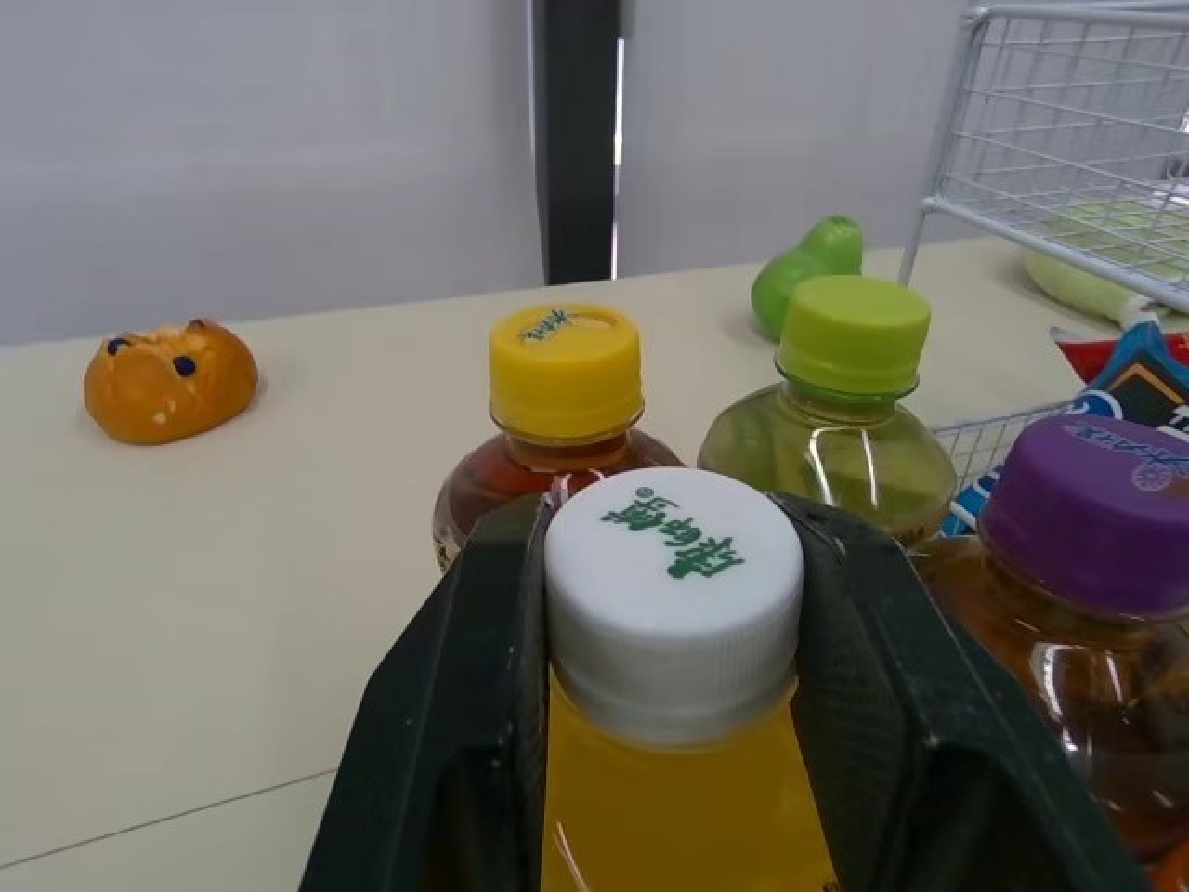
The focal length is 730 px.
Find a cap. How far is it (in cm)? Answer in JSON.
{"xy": [675, 565], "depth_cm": 8.2}
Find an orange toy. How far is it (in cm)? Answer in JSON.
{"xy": [162, 385], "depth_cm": 38.0}
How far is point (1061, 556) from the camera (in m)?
0.105
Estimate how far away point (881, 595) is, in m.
0.071
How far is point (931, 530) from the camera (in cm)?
16.4
